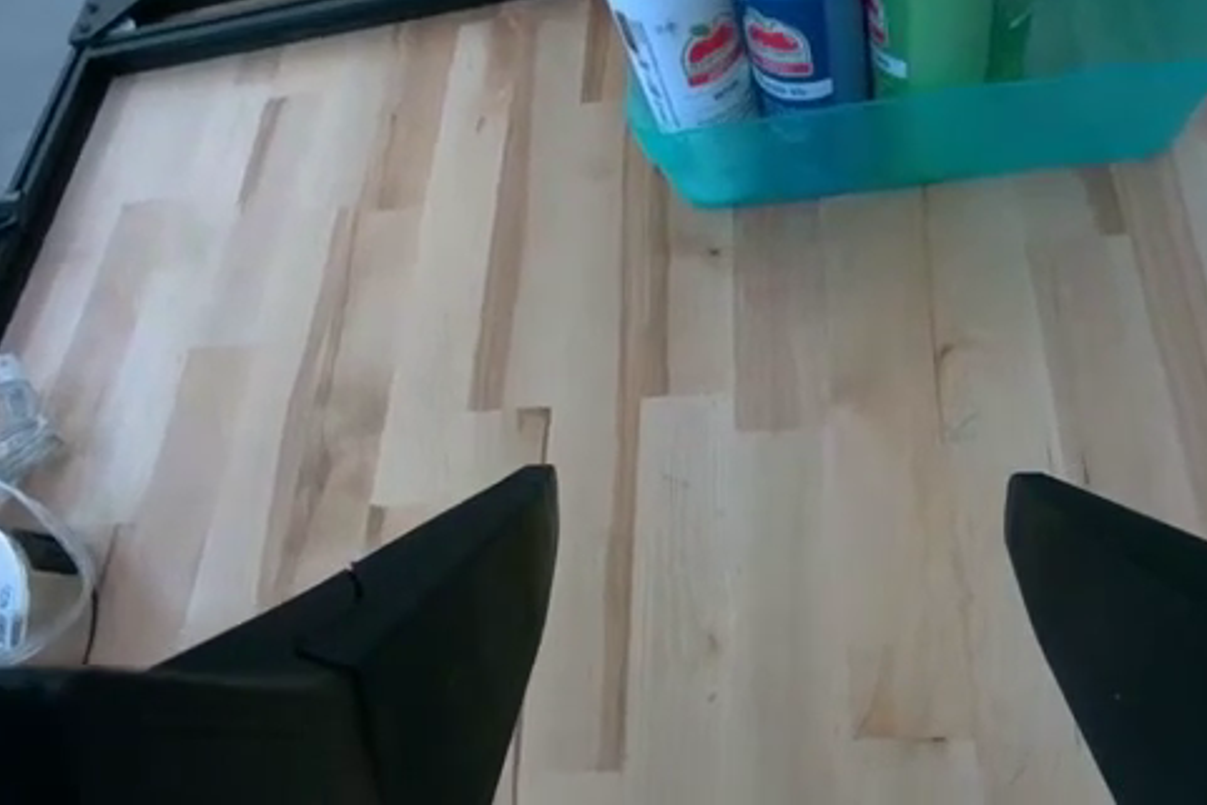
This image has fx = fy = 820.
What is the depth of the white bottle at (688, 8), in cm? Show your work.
Physical span ≈ 4.4 cm
Edges: (618, 22), (732, 0)
Span in pixels = √((732 − 618)² + (22 − 0)²) = 116 px
Distance = focal length × physical span ÷ span in pixels = 820 × 4.4 ÷ 116 = 31.1 cm
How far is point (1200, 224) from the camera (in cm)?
35.0
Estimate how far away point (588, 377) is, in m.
0.384
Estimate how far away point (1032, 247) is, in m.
0.363
